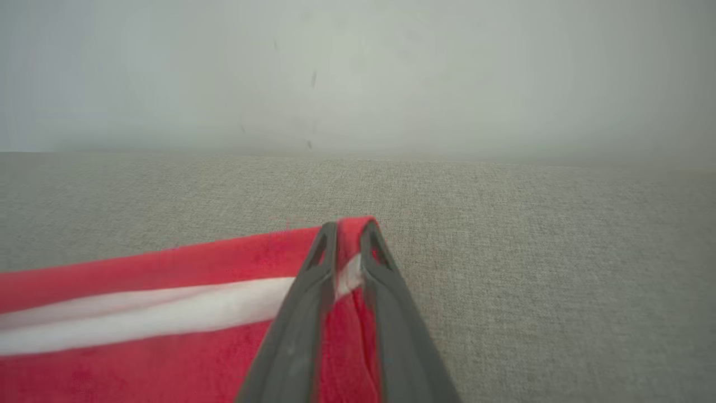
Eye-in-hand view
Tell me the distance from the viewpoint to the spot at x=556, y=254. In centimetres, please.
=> Roughly 13 centimetres.
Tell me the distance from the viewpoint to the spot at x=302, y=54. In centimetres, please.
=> Roughly 27 centimetres.
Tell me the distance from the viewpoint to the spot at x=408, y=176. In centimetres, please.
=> Roughly 18 centimetres.
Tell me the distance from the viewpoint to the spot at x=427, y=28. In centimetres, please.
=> Roughly 24 centimetres.
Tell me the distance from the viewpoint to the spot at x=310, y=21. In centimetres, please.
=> Roughly 25 centimetres.
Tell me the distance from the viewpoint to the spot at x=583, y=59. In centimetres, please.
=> Roughly 23 centimetres.
